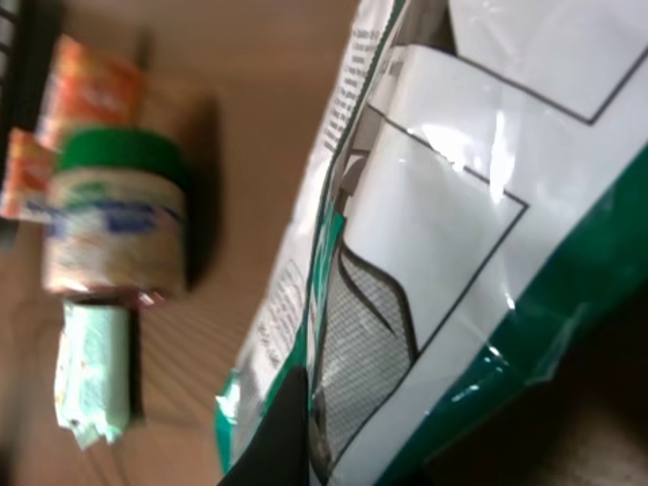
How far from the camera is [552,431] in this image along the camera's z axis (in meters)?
0.115

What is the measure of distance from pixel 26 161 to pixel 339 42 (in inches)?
12.32

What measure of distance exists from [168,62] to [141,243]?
15.9 cm

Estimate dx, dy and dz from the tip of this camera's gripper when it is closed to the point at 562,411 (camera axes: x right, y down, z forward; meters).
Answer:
(0.064, 0.009, 0.019)

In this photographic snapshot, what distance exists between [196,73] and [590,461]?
270 millimetres

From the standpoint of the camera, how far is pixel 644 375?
0.103 meters

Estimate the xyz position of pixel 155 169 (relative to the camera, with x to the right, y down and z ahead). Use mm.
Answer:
(-85, -37, 220)

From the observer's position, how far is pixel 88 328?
0.279 metres

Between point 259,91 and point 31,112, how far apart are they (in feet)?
1.453

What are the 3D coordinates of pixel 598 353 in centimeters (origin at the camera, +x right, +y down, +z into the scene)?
(6.9, 2.8, 11.0)

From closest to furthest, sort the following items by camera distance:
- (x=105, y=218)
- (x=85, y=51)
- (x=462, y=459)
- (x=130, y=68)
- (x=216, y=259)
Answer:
(x=462, y=459)
(x=105, y=218)
(x=216, y=259)
(x=85, y=51)
(x=130, y=68)

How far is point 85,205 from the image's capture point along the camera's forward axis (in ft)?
0.664

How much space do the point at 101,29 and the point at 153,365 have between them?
13.10 inches

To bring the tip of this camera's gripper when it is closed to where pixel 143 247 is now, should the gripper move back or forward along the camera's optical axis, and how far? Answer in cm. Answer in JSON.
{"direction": "forward", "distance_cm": 11.1}

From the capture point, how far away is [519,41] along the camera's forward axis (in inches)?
3.39

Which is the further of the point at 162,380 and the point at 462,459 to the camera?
the point at 162,380

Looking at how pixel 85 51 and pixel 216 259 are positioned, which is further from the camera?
pixel 85 51

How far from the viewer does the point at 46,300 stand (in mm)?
415

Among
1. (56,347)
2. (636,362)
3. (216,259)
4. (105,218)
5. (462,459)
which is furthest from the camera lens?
(56,347)

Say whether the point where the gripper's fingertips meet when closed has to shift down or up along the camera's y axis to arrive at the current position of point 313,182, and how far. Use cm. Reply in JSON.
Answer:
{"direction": "up", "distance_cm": 6.0}

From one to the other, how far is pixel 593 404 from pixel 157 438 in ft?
0.736

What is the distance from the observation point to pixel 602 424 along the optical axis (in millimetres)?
108

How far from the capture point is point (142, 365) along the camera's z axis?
0.883 feet

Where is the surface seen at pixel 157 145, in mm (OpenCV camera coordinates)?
(-87, -51, 225)

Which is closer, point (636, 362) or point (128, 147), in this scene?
point (636, 362)

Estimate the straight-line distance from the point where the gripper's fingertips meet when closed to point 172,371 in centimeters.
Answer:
17.6

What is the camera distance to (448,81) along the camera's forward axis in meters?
0.096
